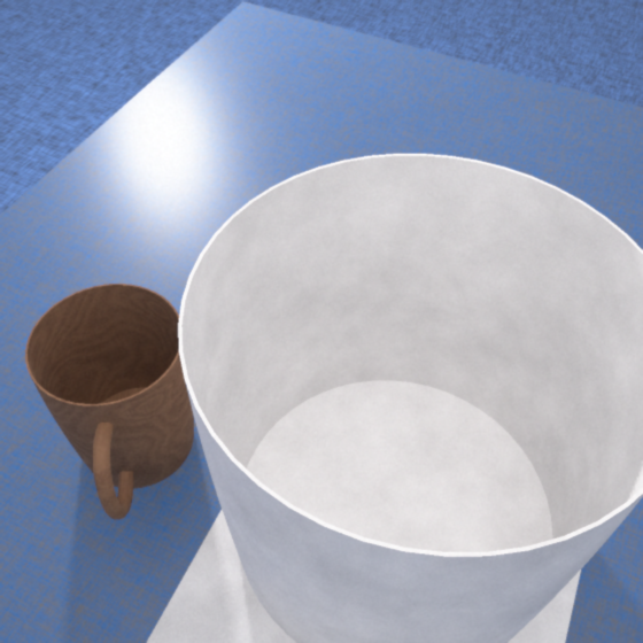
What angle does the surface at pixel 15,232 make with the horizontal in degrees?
0
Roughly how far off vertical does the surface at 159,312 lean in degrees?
1
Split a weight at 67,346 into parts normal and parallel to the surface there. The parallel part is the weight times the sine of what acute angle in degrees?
88
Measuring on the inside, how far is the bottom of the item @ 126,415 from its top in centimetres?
11.0
